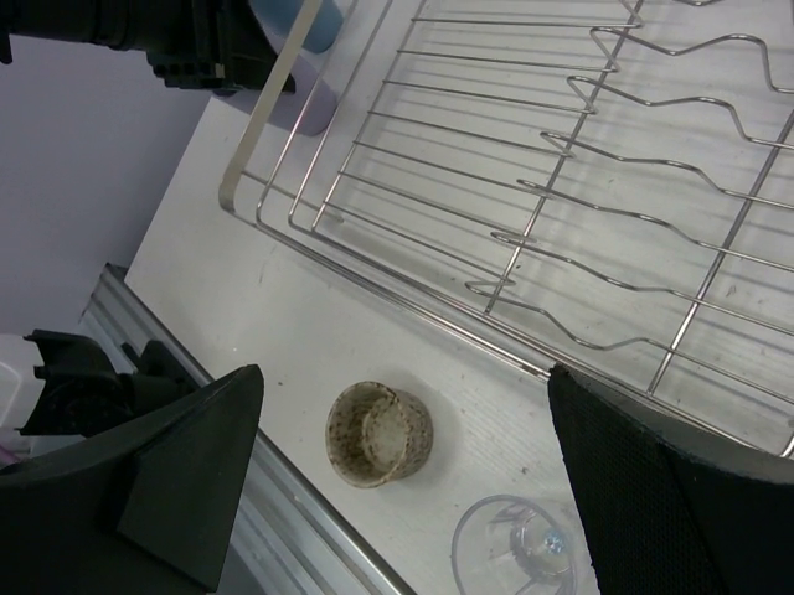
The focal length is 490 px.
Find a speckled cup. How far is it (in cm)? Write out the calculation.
Position in the image: (379, 430)
Edges: (325, 435), (432, 435)
Size in the image = 432 - 325 = 107 px
Real size ~ 7.7 cm
Distance = focal length * real size / size in the image = 490 * 7.7 / 107 = 35.3 cm
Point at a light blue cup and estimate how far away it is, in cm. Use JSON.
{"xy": [279, 19], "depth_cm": 47.5}
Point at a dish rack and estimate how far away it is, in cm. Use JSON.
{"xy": [555, 179], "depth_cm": 34.2}
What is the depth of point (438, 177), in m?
0.40
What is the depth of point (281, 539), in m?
0.40
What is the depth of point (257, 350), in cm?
47.6
